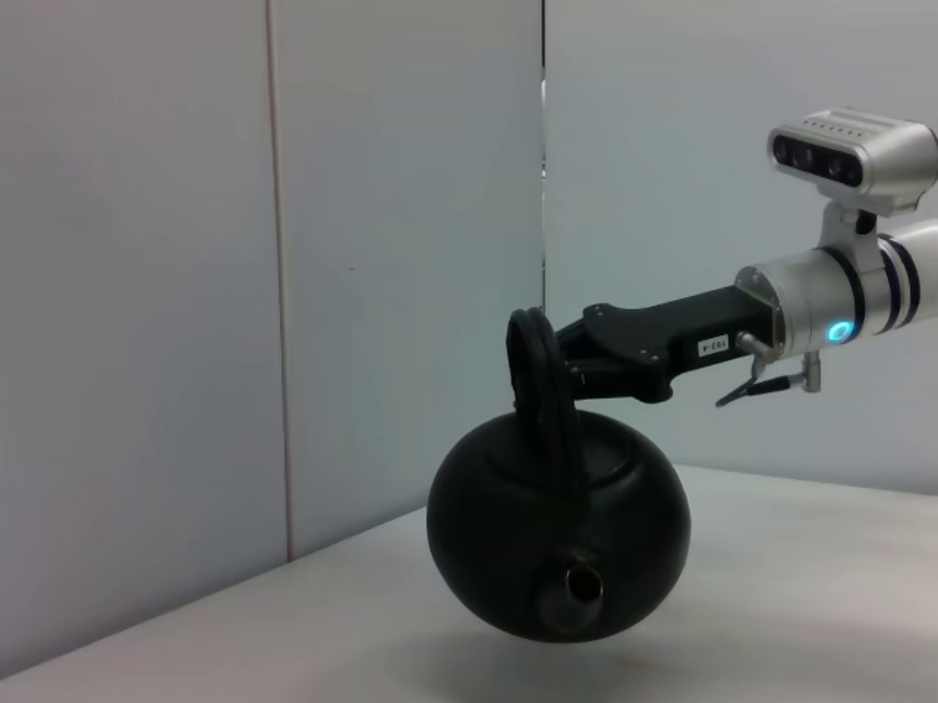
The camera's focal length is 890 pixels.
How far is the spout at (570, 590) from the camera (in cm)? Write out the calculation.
Actual size ≈ 2.9 cm
Edges: (570, 567), (570, 633)
Apparent size = 633 − 567 = 66 px
Depth = focal length × actual size ÷ apparent size = 890 × 2.9 ÷ 66 = 39.1 cm
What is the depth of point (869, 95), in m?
0.771
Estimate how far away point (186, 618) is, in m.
0.542
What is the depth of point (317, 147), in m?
0.642
